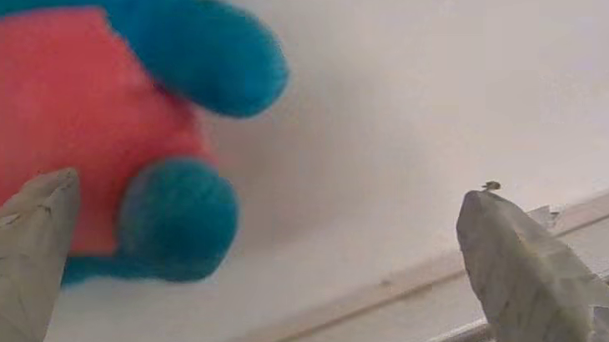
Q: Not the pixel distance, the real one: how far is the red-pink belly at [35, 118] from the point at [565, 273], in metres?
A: Approximately 0.131 m.
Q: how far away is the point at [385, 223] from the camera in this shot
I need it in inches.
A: The point at [385, 223] sits about 8.1 in away.
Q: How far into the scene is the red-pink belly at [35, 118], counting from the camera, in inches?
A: I'd say 5.6 in.
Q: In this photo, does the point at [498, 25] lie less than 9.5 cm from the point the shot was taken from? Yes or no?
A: no
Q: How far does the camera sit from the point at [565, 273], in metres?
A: Roughly 0.104 m from the viewpoint.
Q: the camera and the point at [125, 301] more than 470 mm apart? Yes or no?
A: no
